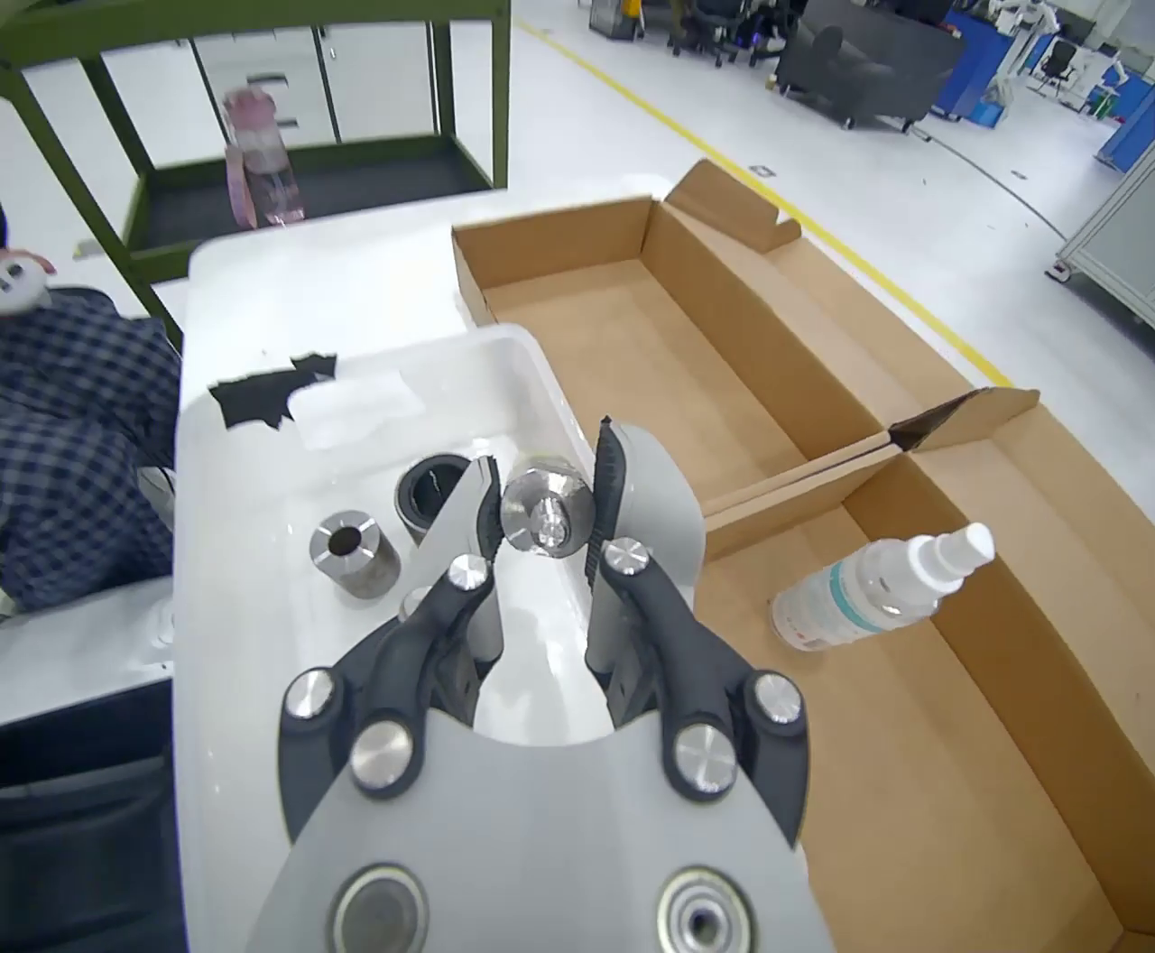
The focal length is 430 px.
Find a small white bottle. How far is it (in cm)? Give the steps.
Pixel: (891, 584)
Endpoints: (870, 544), (897, 627)
Apparent span = √((897 − 870)² + (627 − 544)²) = 87 px
Real span ≈ 4.0 cm
Depth = focal length × real span / apparent span = 430 × 4.0 / 87 = 19.8 cm
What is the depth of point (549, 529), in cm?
11.2
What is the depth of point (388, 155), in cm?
95.3
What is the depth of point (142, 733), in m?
0.47
